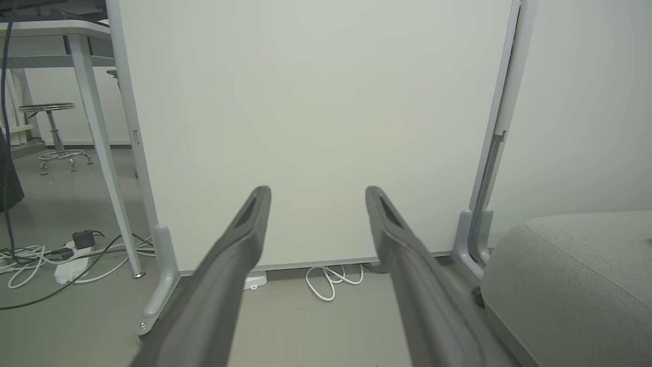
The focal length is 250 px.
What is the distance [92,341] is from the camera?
0.60 metres

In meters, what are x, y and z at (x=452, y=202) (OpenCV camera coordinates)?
(0.408, 0.086, 0.805)

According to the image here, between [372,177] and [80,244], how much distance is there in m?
1.15

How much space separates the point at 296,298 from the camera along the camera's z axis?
0.76m

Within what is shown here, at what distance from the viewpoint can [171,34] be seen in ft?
1.82

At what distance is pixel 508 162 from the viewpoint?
781mm

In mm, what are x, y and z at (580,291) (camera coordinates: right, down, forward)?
(430, 196, 397)

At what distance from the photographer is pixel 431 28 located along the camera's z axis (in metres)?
0.62

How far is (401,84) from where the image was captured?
0.66m

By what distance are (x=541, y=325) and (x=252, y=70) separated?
2.672ft

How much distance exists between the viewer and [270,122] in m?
0.65

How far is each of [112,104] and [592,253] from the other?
10.971 feet

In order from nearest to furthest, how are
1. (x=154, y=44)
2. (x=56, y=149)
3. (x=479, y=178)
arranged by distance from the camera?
(x=154, y=44), (x=479, y=178), (x=56, y=149)

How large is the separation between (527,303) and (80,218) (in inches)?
72.43

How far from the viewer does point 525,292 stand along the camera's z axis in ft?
1.63

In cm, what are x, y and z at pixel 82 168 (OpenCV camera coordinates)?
(-201.6, -5.3, 197.9)

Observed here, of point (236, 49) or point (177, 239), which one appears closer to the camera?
point (236, 49)

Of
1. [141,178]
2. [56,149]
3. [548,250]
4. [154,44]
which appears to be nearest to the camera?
[548,250]

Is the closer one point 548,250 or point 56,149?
point 548,250

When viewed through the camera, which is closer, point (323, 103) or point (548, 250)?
point (548, 250)

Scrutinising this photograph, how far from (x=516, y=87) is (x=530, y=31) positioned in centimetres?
14.8

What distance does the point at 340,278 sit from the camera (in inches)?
33.08

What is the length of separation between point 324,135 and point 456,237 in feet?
1.92
